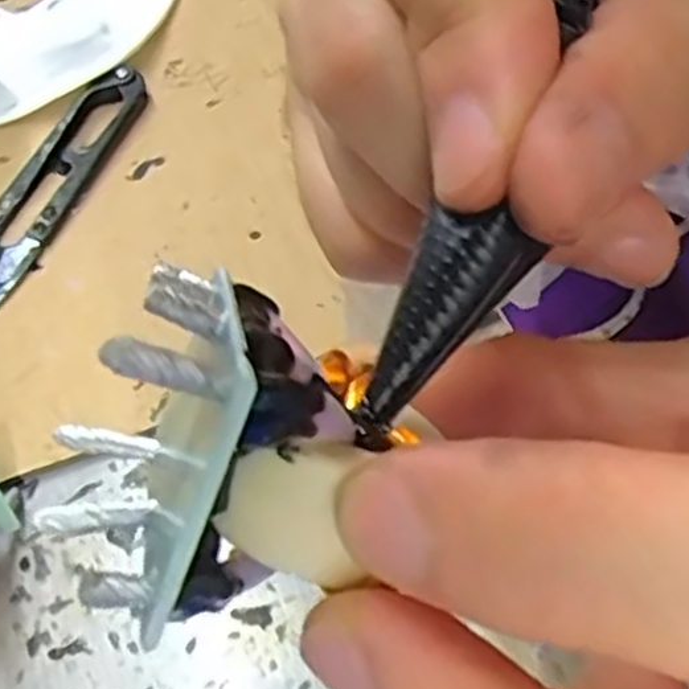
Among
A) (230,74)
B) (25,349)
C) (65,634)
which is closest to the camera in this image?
(65,634)

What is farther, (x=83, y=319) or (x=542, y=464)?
(x=83, y=319)

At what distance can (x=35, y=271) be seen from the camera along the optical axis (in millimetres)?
258

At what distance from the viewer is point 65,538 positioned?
0.22 meters

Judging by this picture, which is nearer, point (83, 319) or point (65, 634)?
point (65, 634)

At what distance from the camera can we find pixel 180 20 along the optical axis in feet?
1.02

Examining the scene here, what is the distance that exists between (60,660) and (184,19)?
0.21 metres

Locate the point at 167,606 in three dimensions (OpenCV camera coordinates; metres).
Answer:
(-0.040, 0.058, 0.212)

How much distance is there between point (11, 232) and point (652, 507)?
0.769 ft

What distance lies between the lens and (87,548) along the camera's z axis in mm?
220

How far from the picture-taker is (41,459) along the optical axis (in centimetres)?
22.7

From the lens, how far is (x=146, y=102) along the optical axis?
28.8 cm

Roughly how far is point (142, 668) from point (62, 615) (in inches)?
0.89

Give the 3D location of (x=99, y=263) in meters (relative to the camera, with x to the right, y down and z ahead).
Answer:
(-0.071, -0.024, 0.259)

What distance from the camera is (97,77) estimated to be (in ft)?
0.94

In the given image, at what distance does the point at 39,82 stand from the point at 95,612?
0.17 meters

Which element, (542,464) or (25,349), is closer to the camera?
(542,464)

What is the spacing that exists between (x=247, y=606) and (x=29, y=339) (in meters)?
0.10

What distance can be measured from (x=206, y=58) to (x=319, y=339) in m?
0.12

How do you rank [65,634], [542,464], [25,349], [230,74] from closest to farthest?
[542,464]
[65,634]
[25,349]
[230,74]

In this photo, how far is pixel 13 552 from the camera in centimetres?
22.0

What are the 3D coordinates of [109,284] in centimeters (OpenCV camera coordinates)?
(-6.7, -1.7, 25.5)

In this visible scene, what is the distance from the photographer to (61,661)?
0.678 ft
